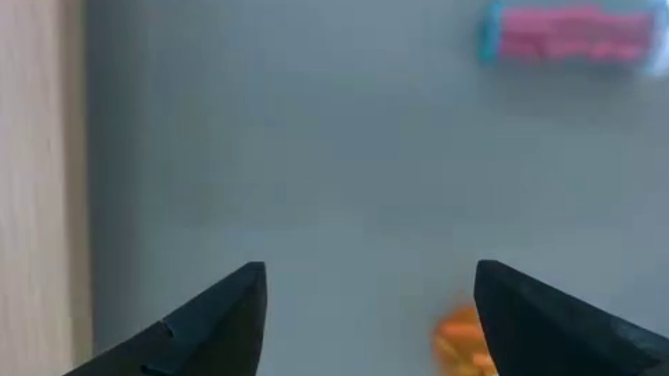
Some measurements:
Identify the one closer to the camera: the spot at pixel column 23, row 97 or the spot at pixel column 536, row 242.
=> The spot at pixel column 23, row 97
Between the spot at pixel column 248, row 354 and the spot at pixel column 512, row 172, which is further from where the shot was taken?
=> The spot at pixel column 512, row 172
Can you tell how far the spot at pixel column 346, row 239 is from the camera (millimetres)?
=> Approx. 194 mm
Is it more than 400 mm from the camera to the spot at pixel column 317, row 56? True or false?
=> False
